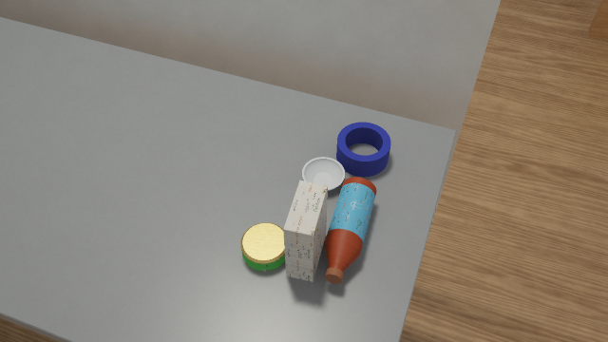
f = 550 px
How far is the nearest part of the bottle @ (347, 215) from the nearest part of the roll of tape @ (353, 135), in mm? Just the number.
54
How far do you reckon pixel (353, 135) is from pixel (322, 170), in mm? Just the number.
102
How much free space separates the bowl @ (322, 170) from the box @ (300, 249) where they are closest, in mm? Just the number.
83
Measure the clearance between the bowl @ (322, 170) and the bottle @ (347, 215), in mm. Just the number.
11
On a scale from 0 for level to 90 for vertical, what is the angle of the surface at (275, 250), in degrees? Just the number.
1
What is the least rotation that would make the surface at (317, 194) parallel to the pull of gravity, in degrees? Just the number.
90
